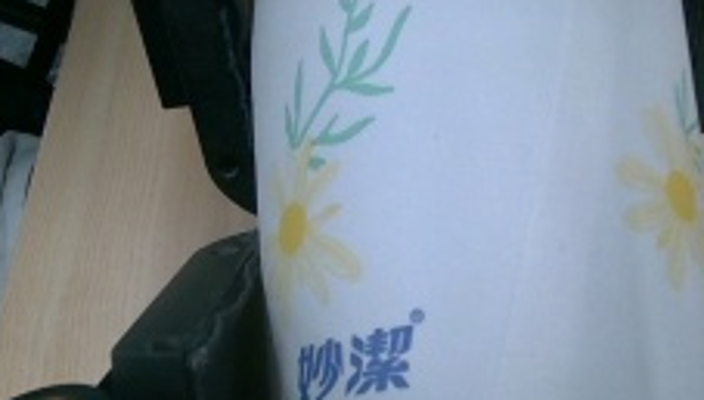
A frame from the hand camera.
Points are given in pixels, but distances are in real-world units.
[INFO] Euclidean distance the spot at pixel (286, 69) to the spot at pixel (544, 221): 3.4 centimetres.
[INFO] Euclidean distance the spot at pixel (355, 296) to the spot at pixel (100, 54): 25.5 centimetres.
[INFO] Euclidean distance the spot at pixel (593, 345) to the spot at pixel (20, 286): 21.6 centimetres.
